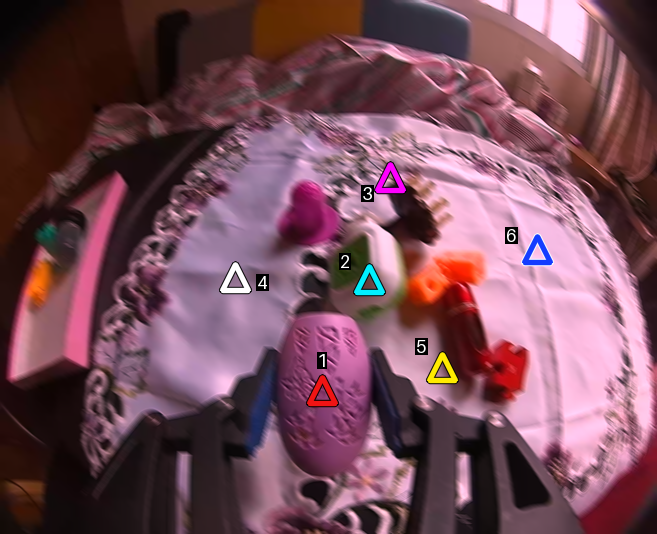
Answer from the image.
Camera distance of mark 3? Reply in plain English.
Close to 27.1 centimeters.
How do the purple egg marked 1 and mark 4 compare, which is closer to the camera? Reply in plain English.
It looks like the purple egg marked 1 is nearer.
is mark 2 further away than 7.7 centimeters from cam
Yep
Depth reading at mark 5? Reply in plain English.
I'd estimate 16.1 centimeters.
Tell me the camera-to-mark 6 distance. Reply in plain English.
Maybe 22.0 centimeters.
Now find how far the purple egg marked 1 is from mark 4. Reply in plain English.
Around 13.7 centimeters, point to point.
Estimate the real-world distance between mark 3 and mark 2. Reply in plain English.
My estimate is 18.4 centimeters.
